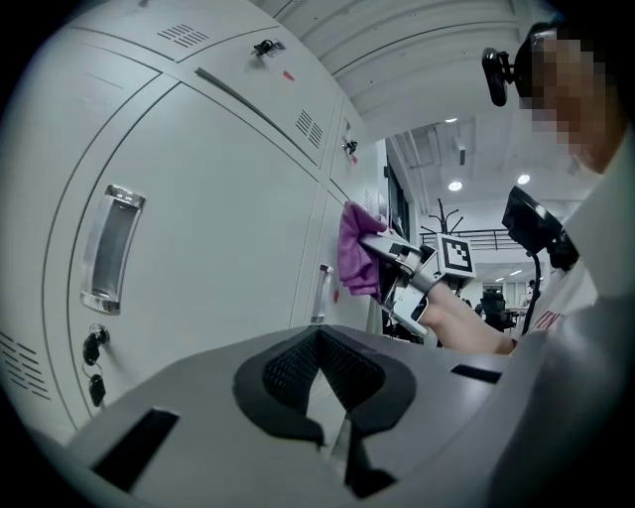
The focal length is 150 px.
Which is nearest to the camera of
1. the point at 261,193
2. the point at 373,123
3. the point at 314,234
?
the point at 261,193

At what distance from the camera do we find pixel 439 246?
187 millimetres

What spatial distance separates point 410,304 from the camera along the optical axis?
7.38 inches

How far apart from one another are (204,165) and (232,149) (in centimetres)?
4.2

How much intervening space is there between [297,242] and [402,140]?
5381mm

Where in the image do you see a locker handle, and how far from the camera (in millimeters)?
(320, 293), 272 millimeters

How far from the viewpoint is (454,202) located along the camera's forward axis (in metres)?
4.824

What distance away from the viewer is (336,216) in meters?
0.315

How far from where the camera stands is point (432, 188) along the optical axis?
471.3 centimetres

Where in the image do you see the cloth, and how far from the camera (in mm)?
(354, 250), 244 mm

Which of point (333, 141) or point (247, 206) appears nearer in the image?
point (247, 206)

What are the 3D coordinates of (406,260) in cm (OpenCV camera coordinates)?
(13.4, 0.8, 21.1)

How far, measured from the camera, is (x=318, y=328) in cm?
10.0

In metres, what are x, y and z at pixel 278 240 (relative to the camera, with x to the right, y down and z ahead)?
(-0.056, -0.020, 0.202)

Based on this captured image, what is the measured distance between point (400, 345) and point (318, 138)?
360mm

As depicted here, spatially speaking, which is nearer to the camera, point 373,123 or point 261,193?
point 261,193

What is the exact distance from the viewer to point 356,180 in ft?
1.308

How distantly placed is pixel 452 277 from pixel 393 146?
500.6cm

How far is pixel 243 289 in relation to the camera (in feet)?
0.535
